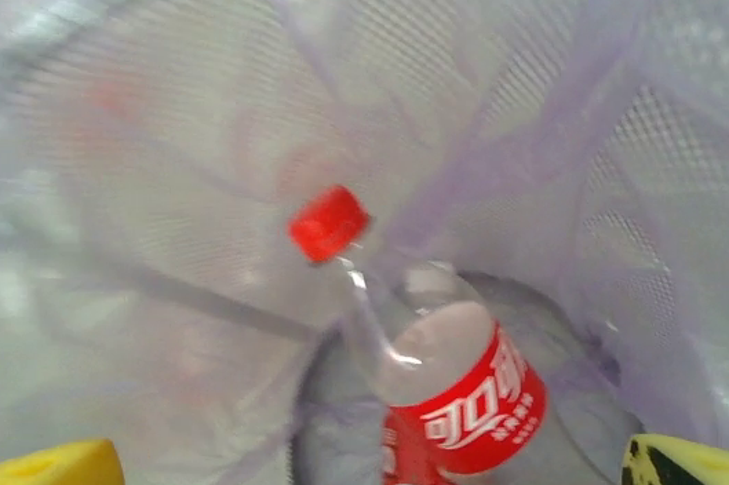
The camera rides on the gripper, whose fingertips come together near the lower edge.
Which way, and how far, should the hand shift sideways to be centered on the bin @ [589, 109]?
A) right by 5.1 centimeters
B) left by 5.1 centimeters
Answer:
A
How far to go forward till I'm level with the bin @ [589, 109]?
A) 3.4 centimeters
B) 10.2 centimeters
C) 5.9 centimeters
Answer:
C
